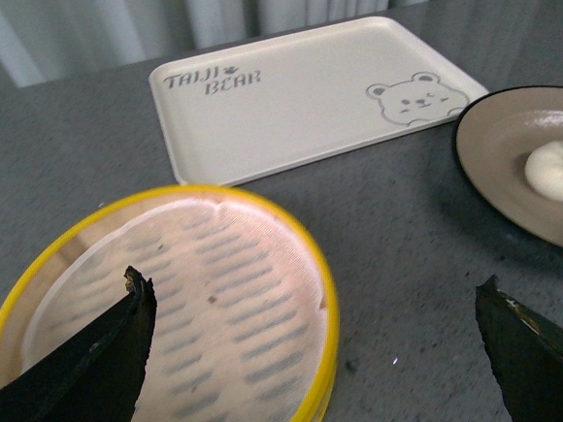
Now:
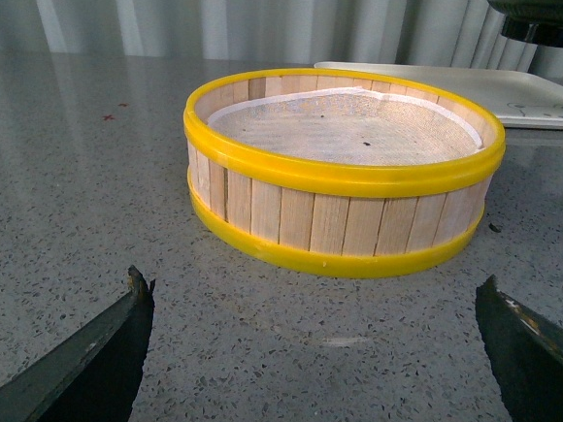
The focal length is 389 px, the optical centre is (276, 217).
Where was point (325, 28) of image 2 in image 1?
[151, 14]
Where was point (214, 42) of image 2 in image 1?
[19, 64]
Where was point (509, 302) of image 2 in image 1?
on the gripper
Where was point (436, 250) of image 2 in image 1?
out of view
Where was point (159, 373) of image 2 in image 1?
out of view
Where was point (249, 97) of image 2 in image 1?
[68, 263]
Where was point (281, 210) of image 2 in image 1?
out of view
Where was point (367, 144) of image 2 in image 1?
[212, 299]
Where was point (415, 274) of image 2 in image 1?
out of view
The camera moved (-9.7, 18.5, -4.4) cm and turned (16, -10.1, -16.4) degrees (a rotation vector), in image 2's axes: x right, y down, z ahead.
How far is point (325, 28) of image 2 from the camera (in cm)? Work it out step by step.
Match in image 1: (151, 14)
Lens distortion: small
With the camera's turn undone = (151, 14) rotated by (-16, 10.1, 16.4) degrees = (271, 126)
Shift in y = 126 - 28 = 98 px
Pixels from centre = 126 - 217 = -91 px
Depth = (focal length · move down - pixels from centre · move ahead) / shift = (389 · 18.5 - (-91) · (-4.4)) / 98 = (7196.5 - 400.4) / 98 = 6796.1 / 98 = 69.3 cm
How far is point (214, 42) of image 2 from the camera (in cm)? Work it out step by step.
Match in image 1: (19, 64)
Lens distortion: small
With the camera's turn undone = (19, 64) rotated by (-16, 10.1, 16.4) degrees = (153, 140)
Shift in y = 140 - 42 = 98 px
Pixels from centre = 140 - 217 = -77 px
Depth = (focal length · move down - pixels from centre · move ahead) / shift = (389 · 18.5 - (-77) · (-4.4)) / 98 = (7196.5 - 338.8) / 98 = 6857.7 / 98 = 70.0 cm
